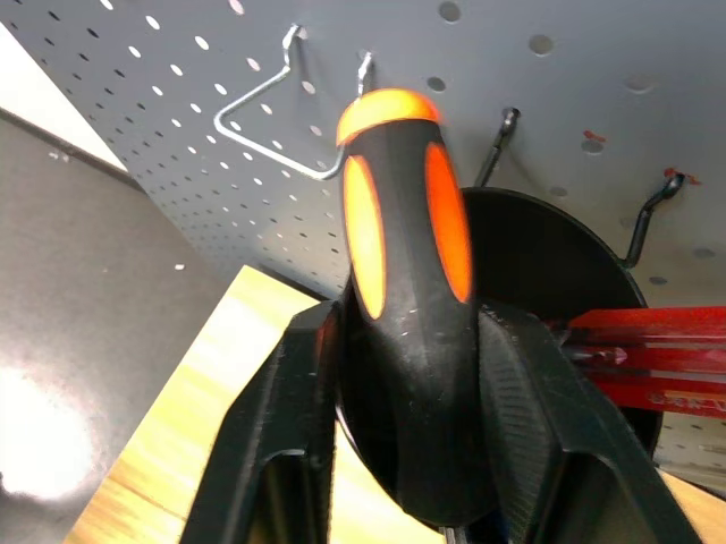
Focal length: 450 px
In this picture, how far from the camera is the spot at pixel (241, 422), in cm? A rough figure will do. About 7 centimetres
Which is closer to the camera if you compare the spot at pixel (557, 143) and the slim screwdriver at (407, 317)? The slim screwdriver at (407, 317)
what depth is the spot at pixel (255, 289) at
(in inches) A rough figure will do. About 17 inches
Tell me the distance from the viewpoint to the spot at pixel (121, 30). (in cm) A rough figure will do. About 22 centimetres
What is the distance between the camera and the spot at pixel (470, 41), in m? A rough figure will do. About 0.14 metres
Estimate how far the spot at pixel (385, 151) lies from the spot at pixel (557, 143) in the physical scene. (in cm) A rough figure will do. About 9 centimetres
